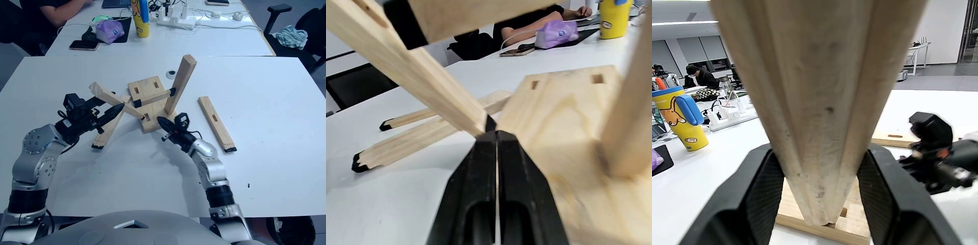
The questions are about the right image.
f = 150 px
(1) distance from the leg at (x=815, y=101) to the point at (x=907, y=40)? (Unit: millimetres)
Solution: about 29 millimeters
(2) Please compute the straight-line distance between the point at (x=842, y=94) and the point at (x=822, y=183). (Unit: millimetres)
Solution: about 53 millimeters
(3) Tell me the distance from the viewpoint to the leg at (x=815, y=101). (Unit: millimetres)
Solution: about 49 millimeters
